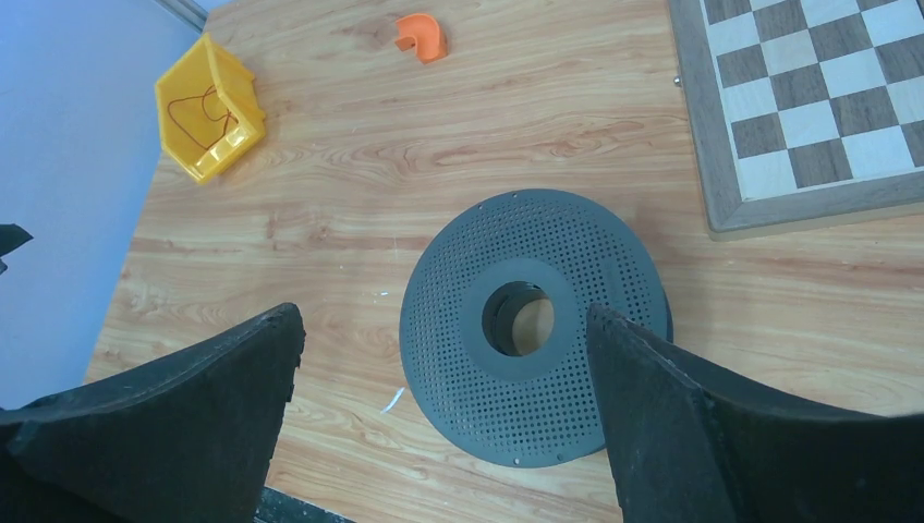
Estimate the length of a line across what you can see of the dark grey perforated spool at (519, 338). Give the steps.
Actual size ≈ 19.6 cm
Opposite edges: (454, 443), (602, 207)
Size in pixels = sqrt((602 - 454)^2 + (443 - 207)^2) = 279 px
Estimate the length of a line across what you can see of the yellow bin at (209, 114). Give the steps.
Actual size ≈ 16.6 cm
Opposite edges: (168, 152), (248, 70)
Size in pixels = sqrt((248 - 168)^2 + (152 - 70)^2) = 115 px
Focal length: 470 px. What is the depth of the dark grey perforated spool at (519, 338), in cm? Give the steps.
Distance from the camera = focal length * actual size / size in pixels = 470 * 19.6 / 279 = 33.0 cm
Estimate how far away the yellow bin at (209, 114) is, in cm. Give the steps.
Distance from the camera = focal length * actual size / size in pixels = 470 * 16.6 / 115 = 67.8 cm
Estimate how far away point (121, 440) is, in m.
0.071
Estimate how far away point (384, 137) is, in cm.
54.2
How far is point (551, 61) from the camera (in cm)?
46.4
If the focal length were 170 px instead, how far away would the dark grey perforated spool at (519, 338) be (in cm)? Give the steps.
Distance from the camera = focal length * actual size / size in pixels = 170 * 19.6 / 279 = 11.9 cm
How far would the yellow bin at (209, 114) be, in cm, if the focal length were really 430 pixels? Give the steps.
Distance from the camera = focal length * actual size / size in pixels = 430 * 16.6 / 115 = 62.1 cm
